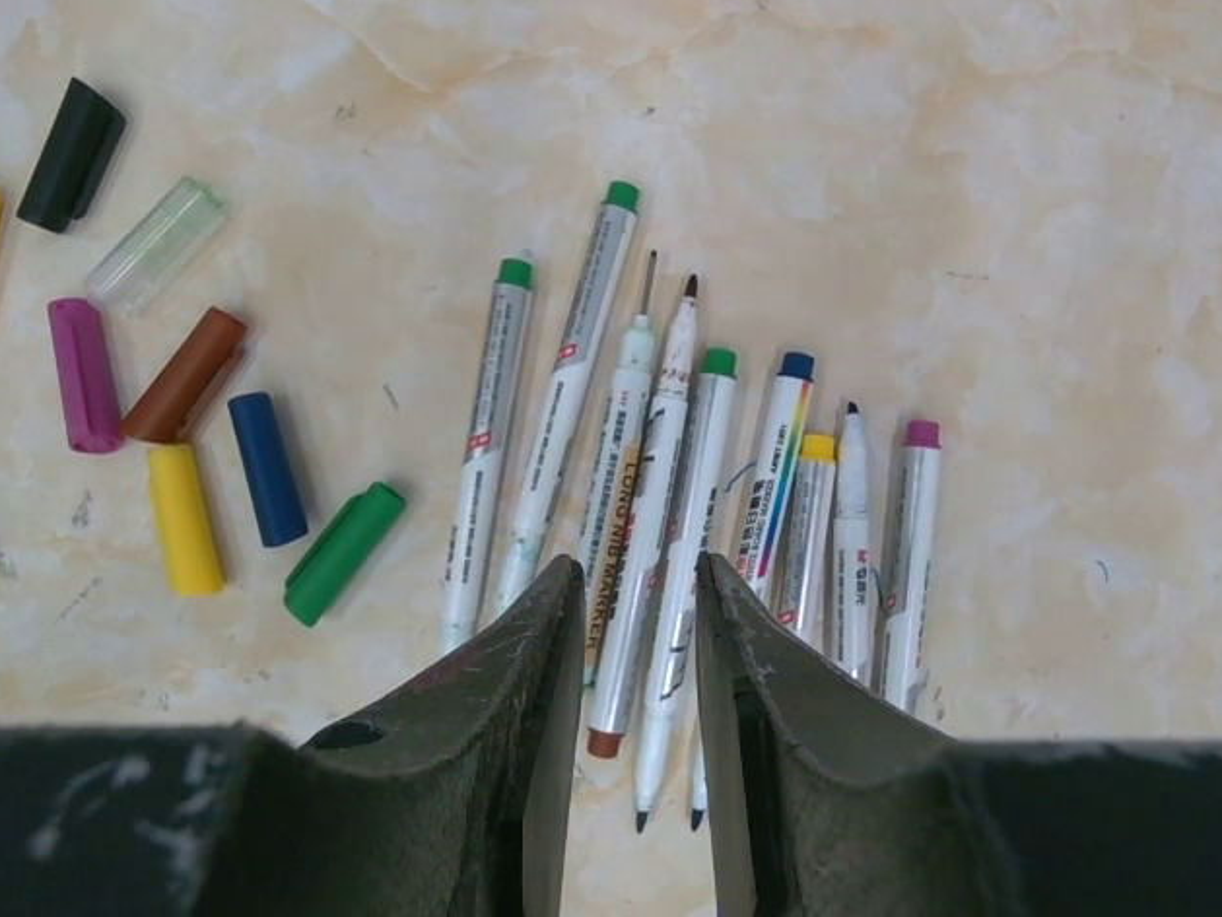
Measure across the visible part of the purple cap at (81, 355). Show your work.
Real size ≈ 4.3 cm
Edges: (72, 297), (98, 454)
Size in the image = √((98 - 72)² + (454 - 297)²) = 159 px
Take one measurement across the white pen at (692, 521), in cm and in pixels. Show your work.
Real size ≈ 13.6 cm
Edges: (641, 831), (722, 348)
Size in the image = √((722 - 641)² + (831 - 348)²) = 490 px
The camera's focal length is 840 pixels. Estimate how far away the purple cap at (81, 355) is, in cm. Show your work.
Depth = focal length × real size / size in the image = 840 × 4.3 / 159 = 22.7 cm
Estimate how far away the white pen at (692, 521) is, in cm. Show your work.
Depth = focal length × real size / size in the image = 840 × 13.6 / 490 = 23.3 cm
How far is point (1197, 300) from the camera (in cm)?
24.9
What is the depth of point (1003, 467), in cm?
24.4
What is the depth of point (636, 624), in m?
0.228
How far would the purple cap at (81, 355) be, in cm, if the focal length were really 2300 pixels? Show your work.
Depth = focal length × real size / size in the image = 2300 × 4.3 / 159 = 62.2 cm
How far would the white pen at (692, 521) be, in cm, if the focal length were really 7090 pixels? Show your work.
Depth = focal length × real size / size in the image = 7090 × 13.6 / 490 = 196.8 cm
